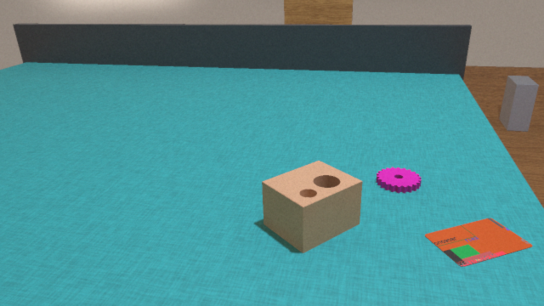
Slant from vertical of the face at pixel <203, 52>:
0°
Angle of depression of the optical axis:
24°
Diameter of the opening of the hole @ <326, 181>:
2.8 cm
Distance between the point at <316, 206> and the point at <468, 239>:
15.9 cm
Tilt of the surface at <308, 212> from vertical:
0°
